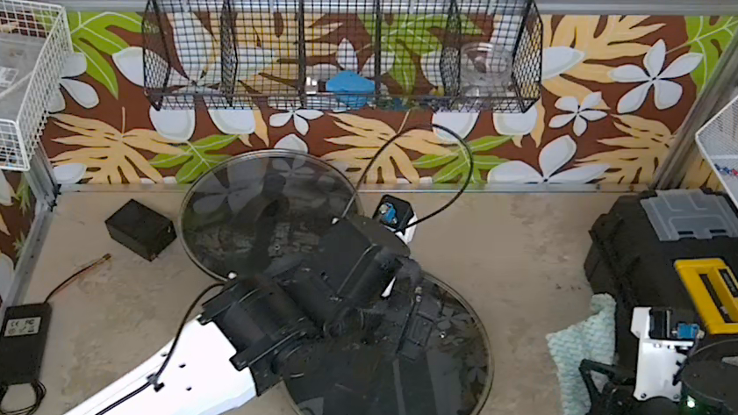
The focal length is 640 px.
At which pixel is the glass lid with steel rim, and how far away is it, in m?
(357, 389), 0.777 m
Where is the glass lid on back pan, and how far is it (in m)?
(254, 218), 0.954 m
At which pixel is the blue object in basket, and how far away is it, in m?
(348, 86), 0.959 m
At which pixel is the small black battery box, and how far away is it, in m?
(138, 227), 1.131 m
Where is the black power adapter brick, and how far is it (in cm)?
(18, 355), 98.5 cm
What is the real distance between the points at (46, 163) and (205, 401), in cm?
92.5
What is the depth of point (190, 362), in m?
0.462
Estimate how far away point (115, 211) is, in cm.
113.8
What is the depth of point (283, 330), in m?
0.474
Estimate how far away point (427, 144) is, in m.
1.192
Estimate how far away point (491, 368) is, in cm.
89.4
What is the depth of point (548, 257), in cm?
113.5
